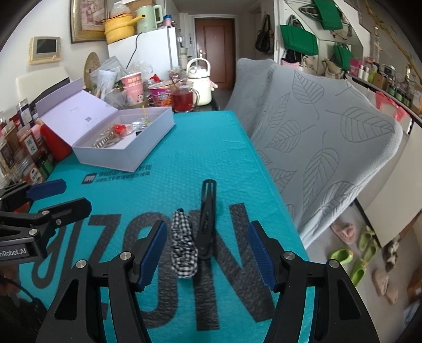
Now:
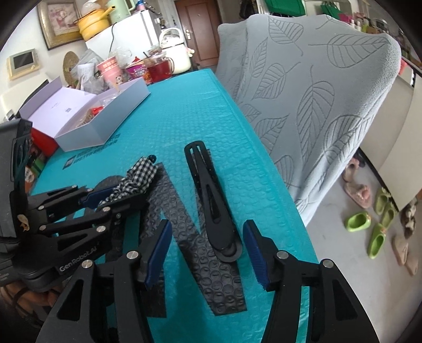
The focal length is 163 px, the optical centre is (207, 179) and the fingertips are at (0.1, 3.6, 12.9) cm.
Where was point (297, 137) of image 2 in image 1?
[301, 191]
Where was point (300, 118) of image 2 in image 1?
[306, 176]
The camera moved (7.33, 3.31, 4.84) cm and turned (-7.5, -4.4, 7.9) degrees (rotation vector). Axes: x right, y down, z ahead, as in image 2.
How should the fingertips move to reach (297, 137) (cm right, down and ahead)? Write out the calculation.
Match in image 1: (301, 191)
Lens distortion: too large to triangulate
Depth by eye ~ 27.4 cm
Right of the camera ~ 17.4 cm
Down from the camera ~ -8.2 cm
From the fingertips = (right, down, depth) - fingertips = (17.4, -8.2, 27.4) - (0.1, 3.6, 12.9) = (17.3, -11.8, 14.5) cm
If I closed now, would that point be between the fingertips? no
